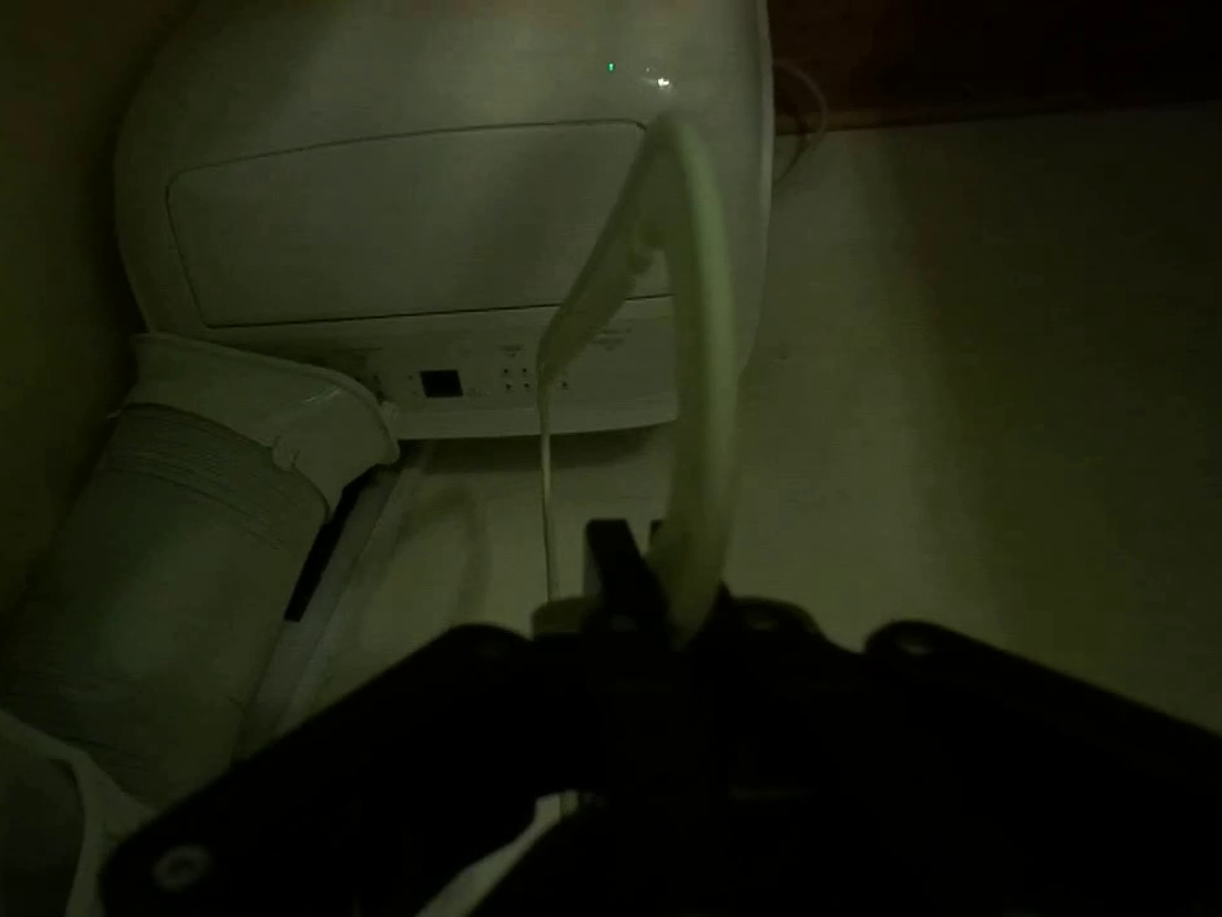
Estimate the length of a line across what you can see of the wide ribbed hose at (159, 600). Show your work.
Actual span ≈ 14.9 cm
Opposite edges: (53, 545), (268, 657)
Span in the image = √((268 - 53)² + (657 - 545)²) = 242 px
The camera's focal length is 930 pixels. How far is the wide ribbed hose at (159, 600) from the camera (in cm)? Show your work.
Depth = focal length × actual span / span in the image = 930 × 14.9 / 242 = 57.3 cm
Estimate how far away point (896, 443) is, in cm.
69.9
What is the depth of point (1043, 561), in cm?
60.6
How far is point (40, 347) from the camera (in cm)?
59.9
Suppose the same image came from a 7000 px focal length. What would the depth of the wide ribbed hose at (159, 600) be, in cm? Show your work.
Depth = focal length × actual span / span in the image = 7000 × 14.9 / 242 = 431.0 cm
